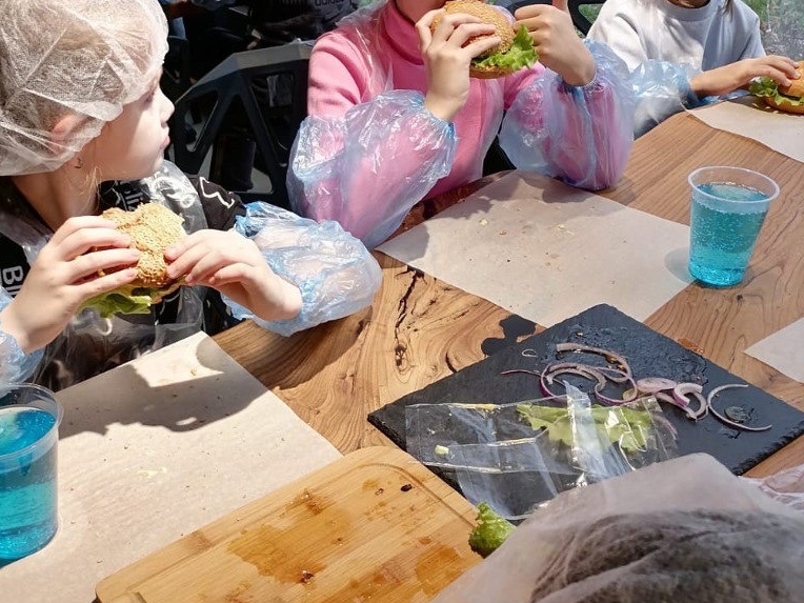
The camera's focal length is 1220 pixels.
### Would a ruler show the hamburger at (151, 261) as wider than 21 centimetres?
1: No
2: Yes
1: No

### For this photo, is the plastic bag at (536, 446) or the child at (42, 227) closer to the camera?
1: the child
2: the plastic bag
2: the plastic bag

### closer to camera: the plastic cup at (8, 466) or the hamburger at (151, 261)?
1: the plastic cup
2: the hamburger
1: the plastic cup

